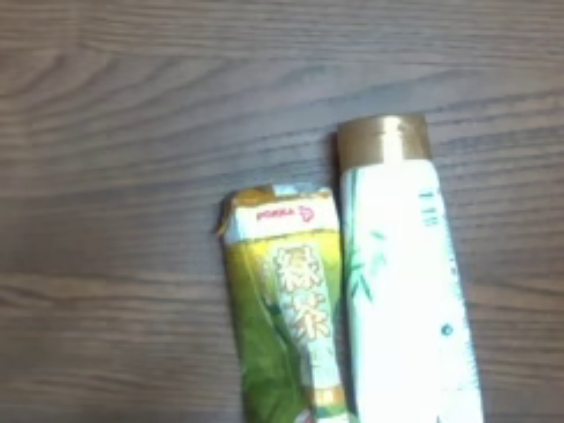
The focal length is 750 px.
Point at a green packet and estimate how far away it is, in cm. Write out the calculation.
Location: (283, 229)
Edge pixels: (237, 334), (341, 321)
Size in pixels = sqrt((341 - 237)^2 + (334 - 321)^2) = 105 px
Actual size: about 5.3 cm
Distance = focal length * actual size / size in pixels = 750 * 5.3 / 105 = 37.9 cm
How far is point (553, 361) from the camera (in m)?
0.415
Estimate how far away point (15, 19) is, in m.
0.421
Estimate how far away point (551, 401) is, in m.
0.412
